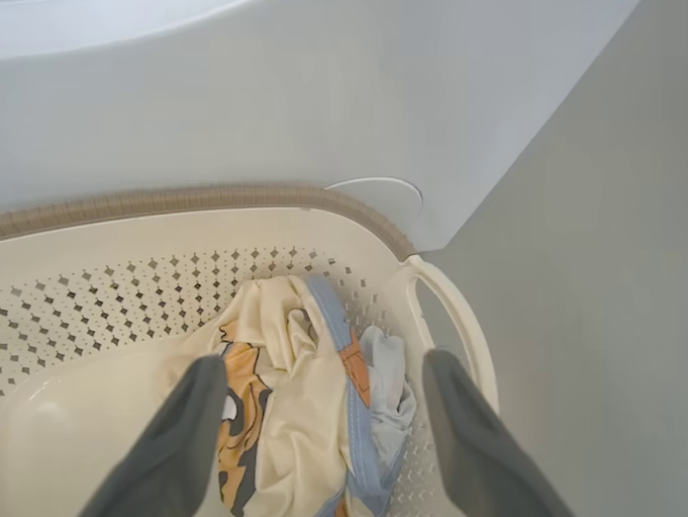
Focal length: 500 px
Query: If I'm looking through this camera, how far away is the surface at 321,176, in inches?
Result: About 11.6 in.
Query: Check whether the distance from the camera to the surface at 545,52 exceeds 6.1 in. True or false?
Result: True.
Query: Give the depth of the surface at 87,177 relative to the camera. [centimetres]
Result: About 23.8 cm.
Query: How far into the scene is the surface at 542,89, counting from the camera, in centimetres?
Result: About 28.4 cm.
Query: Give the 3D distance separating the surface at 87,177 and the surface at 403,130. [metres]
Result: About 0.166 m.
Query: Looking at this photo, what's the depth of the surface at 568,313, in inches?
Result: About 17.9 in.
